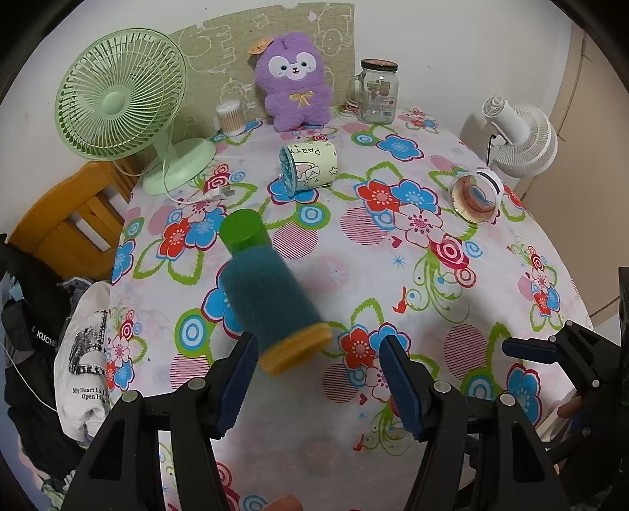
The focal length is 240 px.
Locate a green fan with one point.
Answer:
(125, 102)

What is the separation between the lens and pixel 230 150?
410 millimetres

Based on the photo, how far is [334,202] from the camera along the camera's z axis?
31.3 centimetres

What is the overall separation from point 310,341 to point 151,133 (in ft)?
1.237

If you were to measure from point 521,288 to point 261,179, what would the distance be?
1.348ft

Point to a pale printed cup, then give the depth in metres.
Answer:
(310, 164), 0.281 metres

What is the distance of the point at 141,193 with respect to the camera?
378mm

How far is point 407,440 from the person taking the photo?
0.567ft

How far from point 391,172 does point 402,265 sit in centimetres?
17.2

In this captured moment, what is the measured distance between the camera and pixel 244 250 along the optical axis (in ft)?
0.726

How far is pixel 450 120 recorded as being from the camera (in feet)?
1.953

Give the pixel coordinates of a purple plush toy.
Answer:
(292, 79)

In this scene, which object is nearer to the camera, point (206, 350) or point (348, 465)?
point (348, 465)

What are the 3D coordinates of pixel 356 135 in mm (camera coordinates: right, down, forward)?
(77, -265, 403)

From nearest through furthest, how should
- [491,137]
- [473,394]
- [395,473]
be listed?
1. [395,473]
2. [473,394]
3. [491,137]

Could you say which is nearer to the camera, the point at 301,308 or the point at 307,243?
the point at 301,308

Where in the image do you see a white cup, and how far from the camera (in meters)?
[475,192], 0.311 meters

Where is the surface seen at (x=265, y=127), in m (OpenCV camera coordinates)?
(-0.110, -0.316, 0.445)

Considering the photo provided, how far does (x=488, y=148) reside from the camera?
0.535m

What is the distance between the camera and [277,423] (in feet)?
0.626

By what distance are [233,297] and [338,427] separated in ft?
0.496

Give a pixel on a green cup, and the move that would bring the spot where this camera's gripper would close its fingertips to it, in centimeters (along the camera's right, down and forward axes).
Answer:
(243,230), offset (-7.6, -8.1, 11.2)

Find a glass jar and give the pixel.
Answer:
[377,89]
